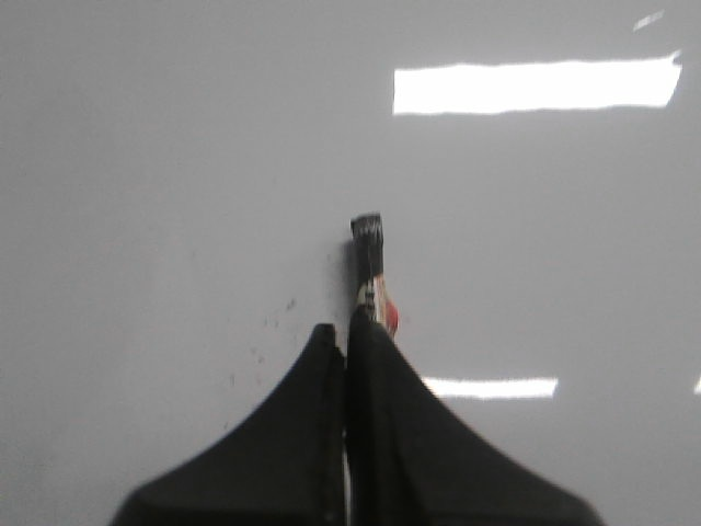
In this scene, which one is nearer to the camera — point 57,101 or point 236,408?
point 236,408

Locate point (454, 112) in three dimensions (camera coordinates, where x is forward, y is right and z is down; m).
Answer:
(0.415, 0.079, -0.097)

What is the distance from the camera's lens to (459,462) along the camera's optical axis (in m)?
0.068

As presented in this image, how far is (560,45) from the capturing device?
43.4 centimetres

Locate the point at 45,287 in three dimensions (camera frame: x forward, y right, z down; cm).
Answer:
(36.3, -20.5, 3.3)

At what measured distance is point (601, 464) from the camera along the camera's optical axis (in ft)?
1.117

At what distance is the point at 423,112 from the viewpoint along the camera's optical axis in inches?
16.32

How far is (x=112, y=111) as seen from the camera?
15.90 inches

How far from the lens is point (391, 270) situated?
14.78 inches

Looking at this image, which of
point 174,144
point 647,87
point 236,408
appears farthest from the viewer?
point 647,87

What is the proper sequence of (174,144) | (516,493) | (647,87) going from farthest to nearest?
(647,87) > (174,144) > (516,493)

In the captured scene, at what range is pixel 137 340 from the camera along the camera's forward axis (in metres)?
0.355

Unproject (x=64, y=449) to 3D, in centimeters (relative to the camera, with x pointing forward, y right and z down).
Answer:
(33.3, -17.7, 13.0)

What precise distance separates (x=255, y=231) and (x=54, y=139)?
0.537ft

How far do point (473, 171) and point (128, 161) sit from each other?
25.3cm

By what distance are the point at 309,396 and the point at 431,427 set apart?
21 mm

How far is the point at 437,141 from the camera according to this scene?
0.407 m

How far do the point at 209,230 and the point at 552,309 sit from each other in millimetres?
245

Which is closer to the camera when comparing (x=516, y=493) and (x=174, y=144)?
(x=516, y=493)

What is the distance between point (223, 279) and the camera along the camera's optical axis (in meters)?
0.370

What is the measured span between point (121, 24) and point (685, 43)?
1.480 feet

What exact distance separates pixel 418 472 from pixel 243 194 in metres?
0.342

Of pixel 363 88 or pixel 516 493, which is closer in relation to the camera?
pixel 516 493
